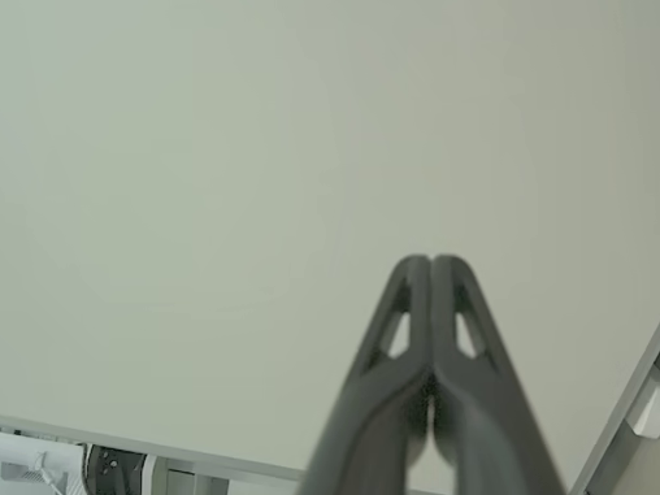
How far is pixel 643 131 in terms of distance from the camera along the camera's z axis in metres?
0.706

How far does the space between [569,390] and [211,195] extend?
0.576 meters

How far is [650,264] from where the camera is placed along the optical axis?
31.13 inches

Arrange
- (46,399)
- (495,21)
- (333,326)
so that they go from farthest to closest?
(46,399) > (333,326) > (495,21)

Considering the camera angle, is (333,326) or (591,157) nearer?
(591,157)

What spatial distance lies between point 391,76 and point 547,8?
18.4cm

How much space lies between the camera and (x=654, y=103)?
687 millimetres

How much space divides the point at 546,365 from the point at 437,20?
1.670ft

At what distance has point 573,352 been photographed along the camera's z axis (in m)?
0.874

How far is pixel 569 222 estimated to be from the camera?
0.774m

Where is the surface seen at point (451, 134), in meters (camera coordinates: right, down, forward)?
(0.141, -0.132, 0.737)

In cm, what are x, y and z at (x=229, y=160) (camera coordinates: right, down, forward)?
(-11.8, -10.3, 78.5)

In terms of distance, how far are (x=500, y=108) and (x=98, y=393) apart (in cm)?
70.5

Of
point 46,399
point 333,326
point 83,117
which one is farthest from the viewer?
point 46,399

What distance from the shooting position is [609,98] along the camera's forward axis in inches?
27.21

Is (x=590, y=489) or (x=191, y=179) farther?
(x=590, y=489)

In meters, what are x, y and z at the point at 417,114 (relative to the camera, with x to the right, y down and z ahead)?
(0.100, -0.152, 0.730)

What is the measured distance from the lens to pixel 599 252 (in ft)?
2.590

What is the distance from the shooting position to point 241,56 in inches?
28.42

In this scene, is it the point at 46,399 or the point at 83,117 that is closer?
the point at 83,117

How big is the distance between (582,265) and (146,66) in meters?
0.578

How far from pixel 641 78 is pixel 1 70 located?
71.2 cm

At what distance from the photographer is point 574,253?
796 mm
